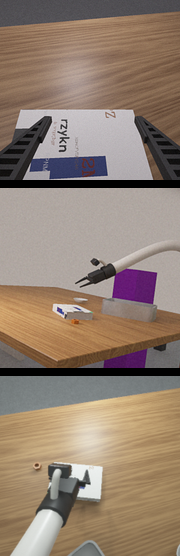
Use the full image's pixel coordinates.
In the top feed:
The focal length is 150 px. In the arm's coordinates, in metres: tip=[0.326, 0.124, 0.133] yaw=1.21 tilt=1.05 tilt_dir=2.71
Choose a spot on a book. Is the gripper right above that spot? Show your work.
Book: pixel (86, 146)
Going straight down, the gripper lands at: (83, 158)
Gap right in the image ≈ 0.004 m
Gap up in the image ≈ 0.015 m
Image right, in the arm's axes = (cos(yaw), sin(yaw)) = (cos(1.21), sin(1.21)) = (0.353, 0.936)
Image up, in the arm's axes = (-sin(yaw), cos(yaw)) = (-0.936, 0.353)
Move = gap right * image right + gap up * image up = 0.004 * (0.353, 0.936) + 0.015 * (-0.936, 0.353) = (-0.013, 0.009) m
Goal = tip + move = (0.326, 0.124) + (-0.013, 0.009) = (0.313, 0.133) m
Distance to move = sqrt((-0.013)^2 + 0.009^2) = 0.016 m
Lined up (within 0.02 m)? 0.016 < 0.02, so yes
